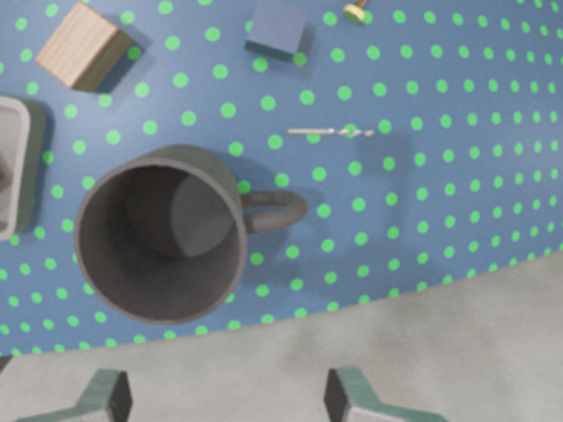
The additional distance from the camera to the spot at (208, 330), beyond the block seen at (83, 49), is 3.9 inches.
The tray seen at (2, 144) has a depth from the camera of 8.2 inches.
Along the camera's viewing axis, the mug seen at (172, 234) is 9.7 inches out.
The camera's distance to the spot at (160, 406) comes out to 12.4 inches.
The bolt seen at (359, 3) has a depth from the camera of 8.6 inches.
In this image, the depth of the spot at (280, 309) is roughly 10.9 inches.
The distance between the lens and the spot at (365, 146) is 10.0 inches.
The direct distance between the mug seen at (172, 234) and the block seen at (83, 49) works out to 5.5 inches.
